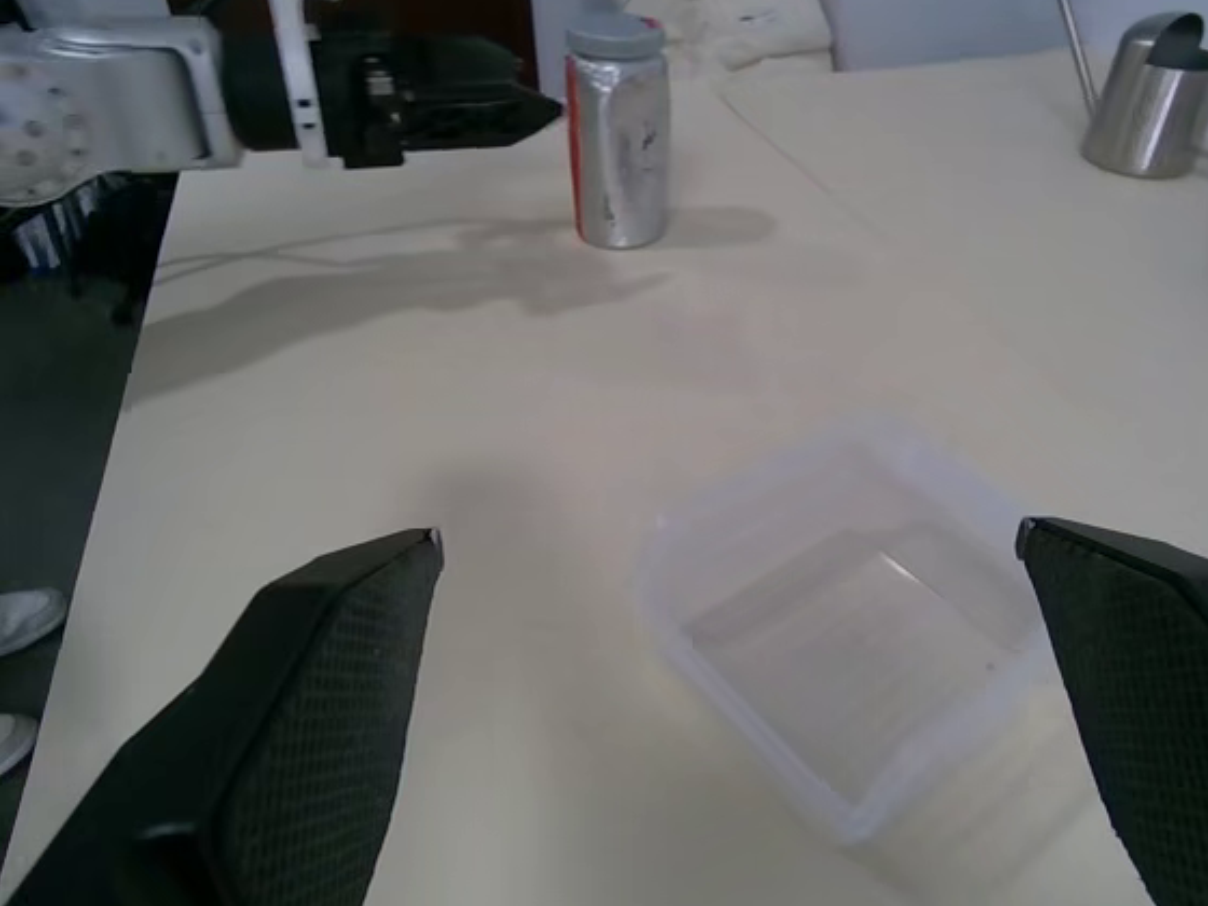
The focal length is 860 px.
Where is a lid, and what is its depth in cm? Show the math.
Position in the image: (605, 35)
Endpoints: (568, 36), (663, 36)
Span in pixels = 663 - 568 = 95 px
True span: about 4.4 cm
Depth = focal length * true span / span in pixels = 860 * 4.4 / 95 = 39.8 cm
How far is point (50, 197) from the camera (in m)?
0.332
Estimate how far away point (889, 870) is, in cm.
20.6
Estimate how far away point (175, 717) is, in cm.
6.3
